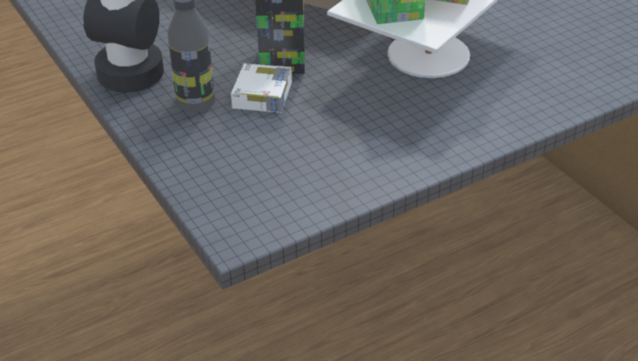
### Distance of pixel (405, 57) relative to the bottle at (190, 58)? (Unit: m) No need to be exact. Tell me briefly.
I'd say 0.3 m.

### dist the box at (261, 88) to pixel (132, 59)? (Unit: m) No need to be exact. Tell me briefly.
Best guess: 0.2 m.

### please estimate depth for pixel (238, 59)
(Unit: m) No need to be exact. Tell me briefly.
Maybe 1.6 m.

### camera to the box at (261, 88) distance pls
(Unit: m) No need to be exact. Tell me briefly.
1.5 m or so.

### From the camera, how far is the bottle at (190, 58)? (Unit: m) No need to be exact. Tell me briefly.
Around 1.4 m.

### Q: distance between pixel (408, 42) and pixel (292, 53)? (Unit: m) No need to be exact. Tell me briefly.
approx 0.2 m

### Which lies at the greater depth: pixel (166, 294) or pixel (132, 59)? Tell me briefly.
Pixel (166, 294) is the more distant one.

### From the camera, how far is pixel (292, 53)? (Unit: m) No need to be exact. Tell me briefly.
Roughly 1.5 m.

